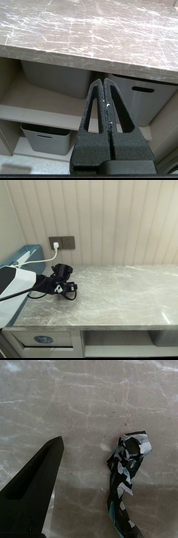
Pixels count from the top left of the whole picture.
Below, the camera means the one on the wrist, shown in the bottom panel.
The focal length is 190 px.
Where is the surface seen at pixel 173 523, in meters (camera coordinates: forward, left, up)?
(0.112, -0.052, -0.046)

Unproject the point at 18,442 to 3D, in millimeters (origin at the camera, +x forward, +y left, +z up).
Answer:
(124, 42, 4)

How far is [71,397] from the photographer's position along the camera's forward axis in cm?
12.8

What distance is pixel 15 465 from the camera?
121mm

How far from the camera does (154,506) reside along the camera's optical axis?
114 mm

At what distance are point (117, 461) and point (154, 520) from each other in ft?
0.14

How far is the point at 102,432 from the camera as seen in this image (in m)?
0.12

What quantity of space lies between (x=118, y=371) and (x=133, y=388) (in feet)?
0.05

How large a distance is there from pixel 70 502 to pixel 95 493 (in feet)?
0.05

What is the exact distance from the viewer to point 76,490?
0.390 feet

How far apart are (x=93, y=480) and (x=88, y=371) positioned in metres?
0.07

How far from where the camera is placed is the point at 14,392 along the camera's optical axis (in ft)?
0.43

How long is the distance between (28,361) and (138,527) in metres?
0.13

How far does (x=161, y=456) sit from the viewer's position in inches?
4.59

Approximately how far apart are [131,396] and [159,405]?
0.065 feet

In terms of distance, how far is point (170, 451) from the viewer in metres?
0.12

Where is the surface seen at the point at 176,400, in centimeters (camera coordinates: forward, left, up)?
(12.4, -6.0, 3.3)

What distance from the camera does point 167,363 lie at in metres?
0.13
